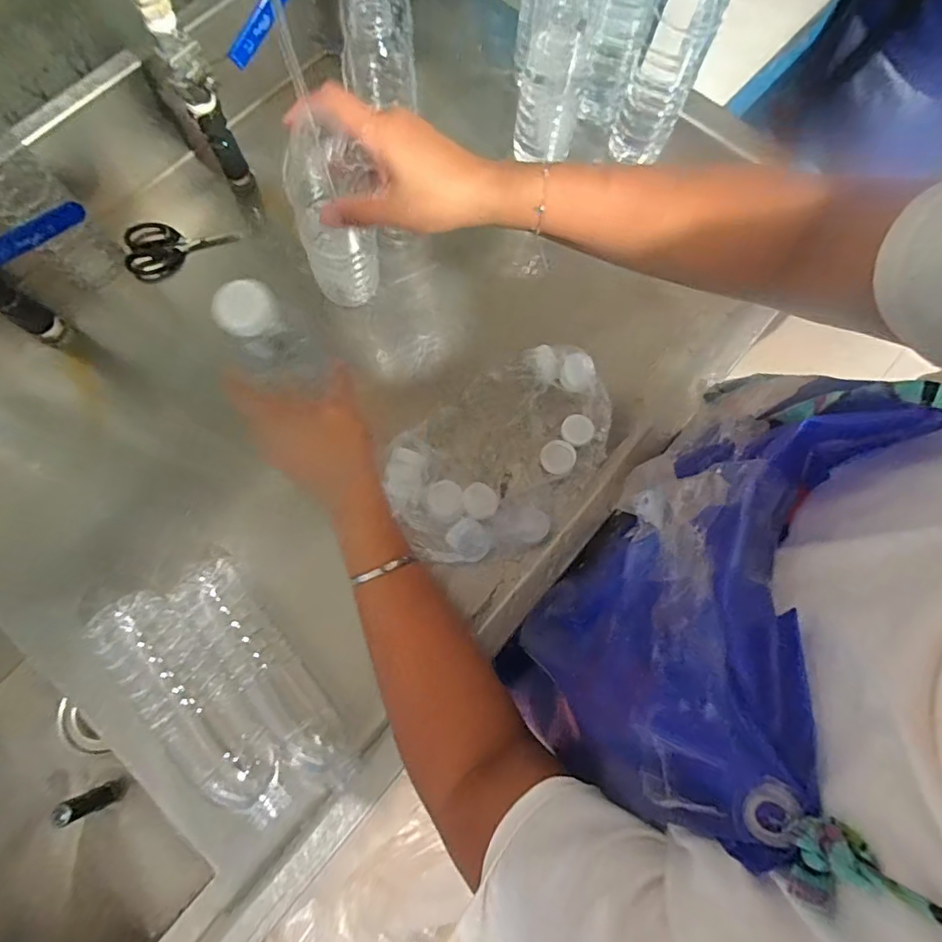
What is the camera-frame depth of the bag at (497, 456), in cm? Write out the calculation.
Opposite edges: (397, 522), (609, 395)
True span across the view ≈ 23.0 cm
Span in the image = √((609 - 397)² + (522 - 395)²) = 247 px
Focal length ≈ 530 px
Depth = focal length × true span / span in the image = 530 × 23.0 / 247 = 49.4 cm
